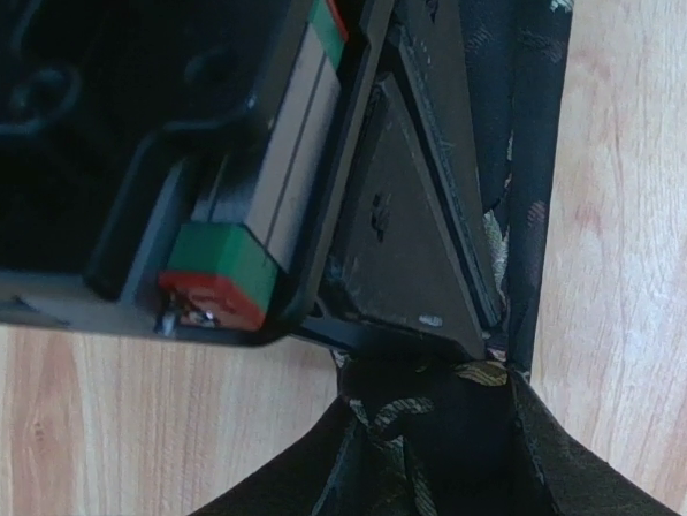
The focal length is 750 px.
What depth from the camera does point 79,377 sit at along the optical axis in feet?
0.553

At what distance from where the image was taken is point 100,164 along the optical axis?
54mm

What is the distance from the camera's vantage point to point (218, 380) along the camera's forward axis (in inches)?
6.44

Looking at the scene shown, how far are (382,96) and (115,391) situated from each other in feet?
0.372

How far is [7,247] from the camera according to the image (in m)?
0.054

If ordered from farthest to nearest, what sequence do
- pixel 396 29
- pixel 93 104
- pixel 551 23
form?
1. pixel 551 23
2. pixel 396 29
3. pixel 93 104

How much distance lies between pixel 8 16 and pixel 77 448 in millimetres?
136

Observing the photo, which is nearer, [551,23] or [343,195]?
[343,195]

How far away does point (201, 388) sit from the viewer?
0.165m

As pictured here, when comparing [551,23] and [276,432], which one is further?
[276,432]

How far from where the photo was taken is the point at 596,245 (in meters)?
0.143

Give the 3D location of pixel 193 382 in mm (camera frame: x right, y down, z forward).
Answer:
(-31, 27, 165)

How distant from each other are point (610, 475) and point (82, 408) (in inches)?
4.76

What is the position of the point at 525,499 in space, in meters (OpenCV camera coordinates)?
(0.023, 0.030, 0.090)

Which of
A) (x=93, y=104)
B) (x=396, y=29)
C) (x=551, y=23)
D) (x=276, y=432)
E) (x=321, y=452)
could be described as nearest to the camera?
(x=93, y=104)

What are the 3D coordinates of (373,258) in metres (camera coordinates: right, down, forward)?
(0.003, 0.000, 0.077)

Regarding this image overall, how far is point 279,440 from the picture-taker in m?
0.165

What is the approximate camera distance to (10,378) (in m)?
0.171

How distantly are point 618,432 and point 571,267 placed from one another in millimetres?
38

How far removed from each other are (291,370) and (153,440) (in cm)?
3.6

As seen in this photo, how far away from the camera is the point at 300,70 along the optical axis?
0.061 meters

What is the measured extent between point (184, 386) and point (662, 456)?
104mm

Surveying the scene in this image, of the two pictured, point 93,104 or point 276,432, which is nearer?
point 93,104
